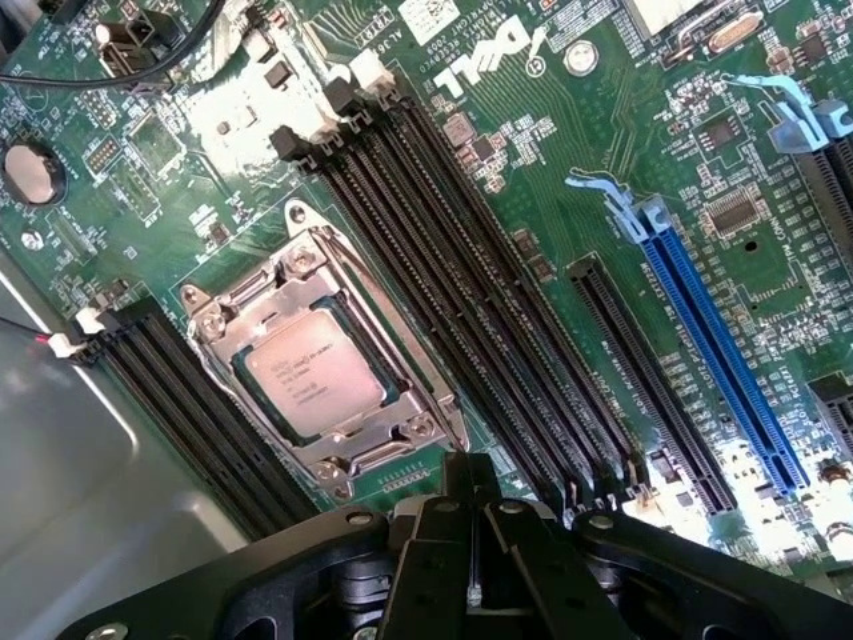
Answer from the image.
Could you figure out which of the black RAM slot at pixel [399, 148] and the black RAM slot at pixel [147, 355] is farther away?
The black RAM slot at pixel [147, 355] is more distant.
